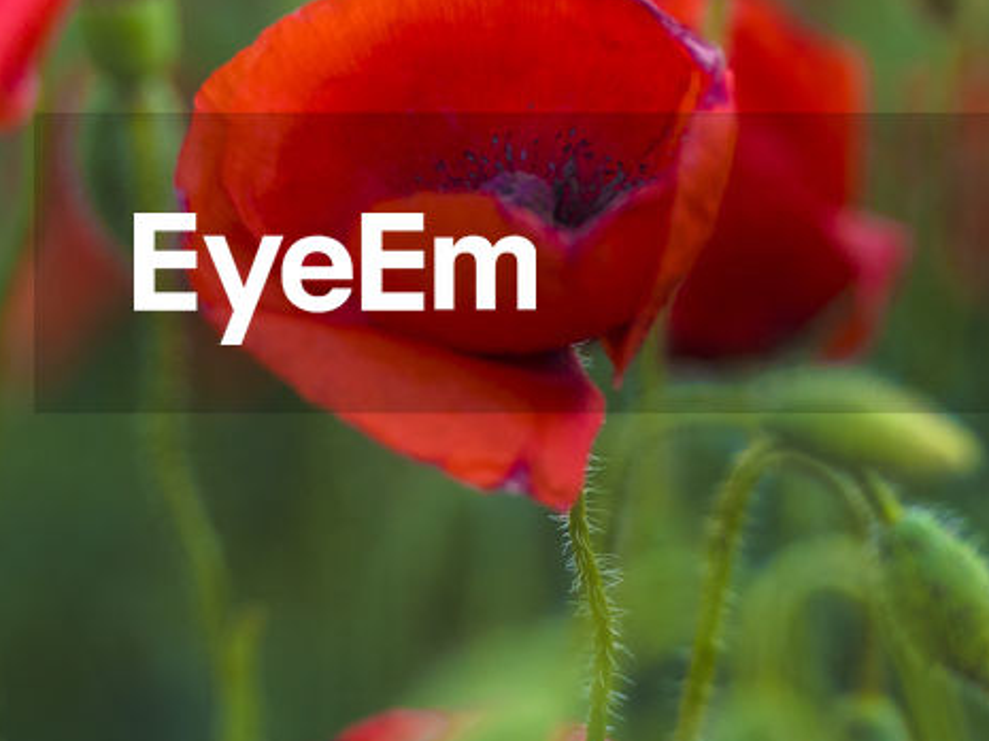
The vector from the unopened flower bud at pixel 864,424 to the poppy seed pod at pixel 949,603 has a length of 1 in.
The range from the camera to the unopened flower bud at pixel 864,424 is 17 in.
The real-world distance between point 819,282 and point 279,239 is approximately 4 in.
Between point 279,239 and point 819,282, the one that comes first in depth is point 279,239.
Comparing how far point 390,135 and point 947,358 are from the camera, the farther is point 947,358.
